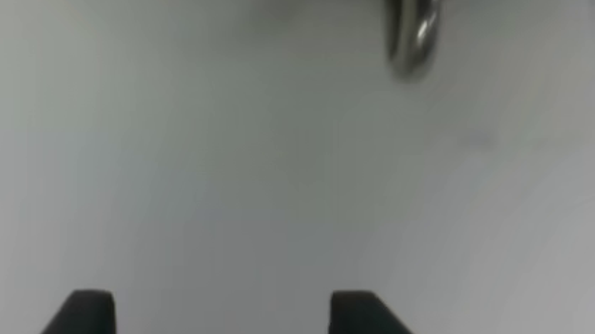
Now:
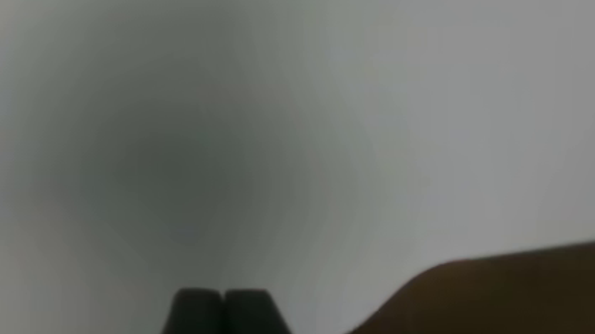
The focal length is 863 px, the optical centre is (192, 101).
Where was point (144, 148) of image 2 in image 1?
out of view
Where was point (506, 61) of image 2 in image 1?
out of view
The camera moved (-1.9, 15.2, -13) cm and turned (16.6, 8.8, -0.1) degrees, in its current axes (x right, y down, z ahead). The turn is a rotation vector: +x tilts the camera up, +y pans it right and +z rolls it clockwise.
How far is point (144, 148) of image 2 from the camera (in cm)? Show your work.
Match in image 1: out of view, so can't triangulate
Depth ≈ 31.9 cm
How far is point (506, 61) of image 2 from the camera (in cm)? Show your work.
Match in image 1: out of view, so can't triangulate
Depth ≈ 32.3 cm
